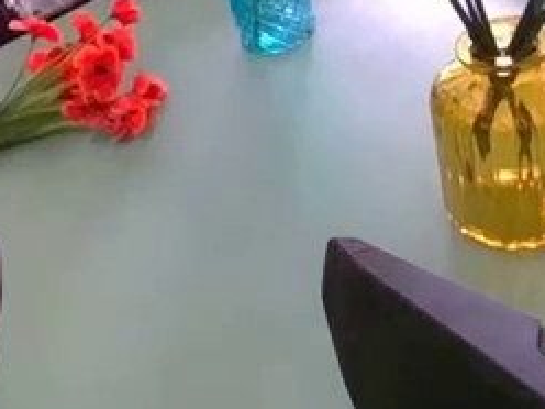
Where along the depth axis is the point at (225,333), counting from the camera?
It's roughly 0.350 m from the lens.
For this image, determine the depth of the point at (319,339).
Approximately 0.337 m.
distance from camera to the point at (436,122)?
The depth is 0.330 m.
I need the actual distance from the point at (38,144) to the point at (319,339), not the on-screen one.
I'd say 0.272 m.
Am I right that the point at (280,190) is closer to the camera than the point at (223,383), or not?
nope
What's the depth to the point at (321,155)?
Roughly 0.424 m.
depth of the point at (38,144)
I'd say 0.503 m.
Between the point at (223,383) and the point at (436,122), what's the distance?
It comes to 0.148 m.
